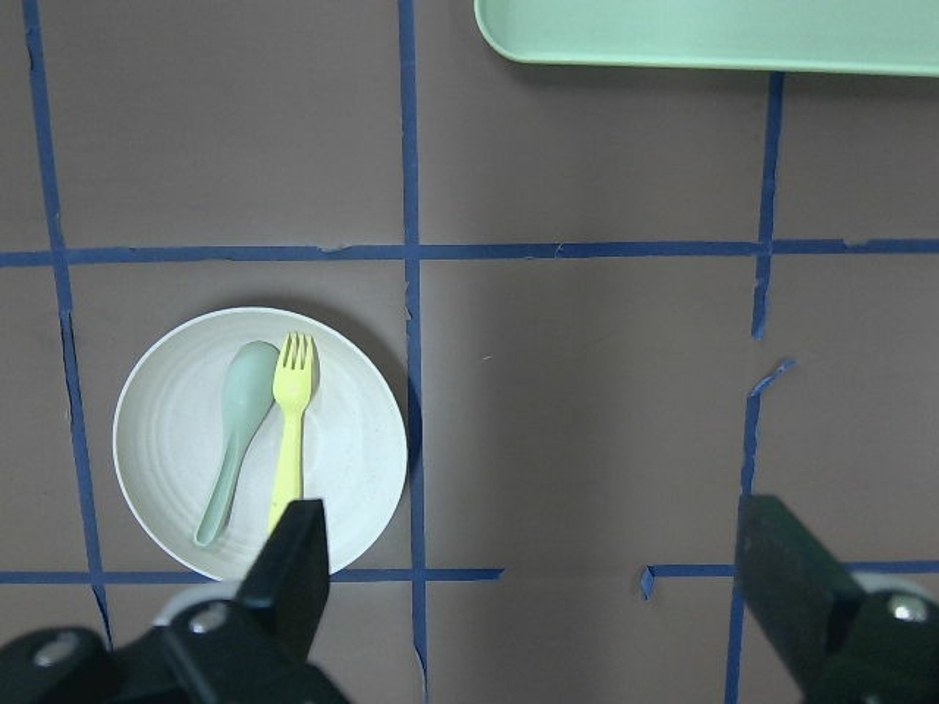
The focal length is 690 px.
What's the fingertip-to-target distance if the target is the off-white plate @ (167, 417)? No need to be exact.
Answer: Something like 40 cm.
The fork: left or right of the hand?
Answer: Left, I think.
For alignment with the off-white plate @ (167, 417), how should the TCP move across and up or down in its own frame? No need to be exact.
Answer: The gripper should go 24 cm to the left and 7 cm down.
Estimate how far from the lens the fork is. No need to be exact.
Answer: That's 47 cm.
